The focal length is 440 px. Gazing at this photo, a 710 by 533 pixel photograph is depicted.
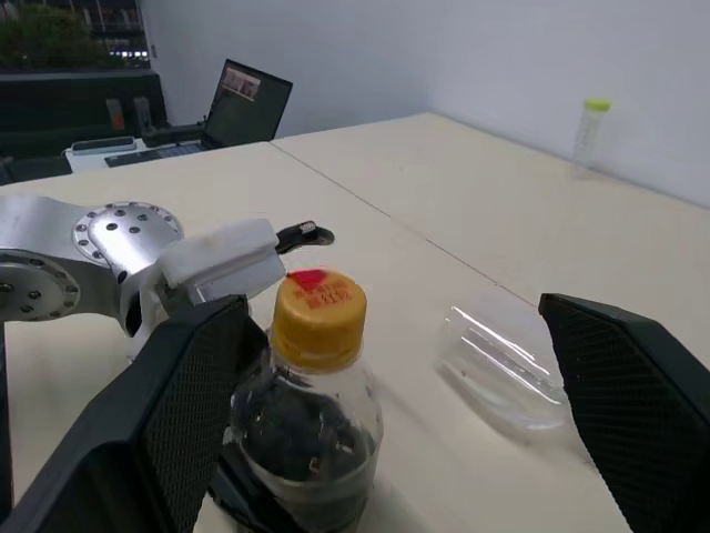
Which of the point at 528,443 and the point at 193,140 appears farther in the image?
the point at 193,140

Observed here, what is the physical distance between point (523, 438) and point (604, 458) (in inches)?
8.41

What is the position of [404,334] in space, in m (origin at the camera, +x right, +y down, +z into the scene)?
(0.043, 0.052, 0.339)

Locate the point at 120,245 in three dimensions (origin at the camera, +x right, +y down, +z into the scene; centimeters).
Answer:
(-11.6, -1.1, 22.0)

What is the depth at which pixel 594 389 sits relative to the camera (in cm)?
8.0

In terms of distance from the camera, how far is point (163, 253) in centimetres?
16.7

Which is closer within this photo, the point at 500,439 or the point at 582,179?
the point at 500,439

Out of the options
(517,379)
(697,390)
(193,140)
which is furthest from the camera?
(193,140)

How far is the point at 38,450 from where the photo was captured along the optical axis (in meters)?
0.251

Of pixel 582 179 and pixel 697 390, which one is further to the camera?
pixel 582 179

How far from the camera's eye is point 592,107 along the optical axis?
23.02 inches

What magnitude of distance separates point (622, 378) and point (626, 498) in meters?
0.019

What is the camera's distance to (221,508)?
20.6cm

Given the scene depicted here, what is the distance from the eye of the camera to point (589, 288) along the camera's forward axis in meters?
0.399

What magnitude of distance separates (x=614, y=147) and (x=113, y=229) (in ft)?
2.135

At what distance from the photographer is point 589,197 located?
0.571 metres

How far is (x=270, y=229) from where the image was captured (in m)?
0.183

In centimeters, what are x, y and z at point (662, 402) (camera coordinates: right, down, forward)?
(4.6, 2.0, 6.4)

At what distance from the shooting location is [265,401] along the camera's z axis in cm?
16.0

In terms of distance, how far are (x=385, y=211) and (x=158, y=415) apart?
0.467 metres

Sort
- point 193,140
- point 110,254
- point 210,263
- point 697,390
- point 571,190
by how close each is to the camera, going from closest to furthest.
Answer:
point 697,390 < point 210,263 < point 110,254 < point 571,190 < point 193,140

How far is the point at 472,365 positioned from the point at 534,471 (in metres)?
0.082

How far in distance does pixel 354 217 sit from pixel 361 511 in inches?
13.44
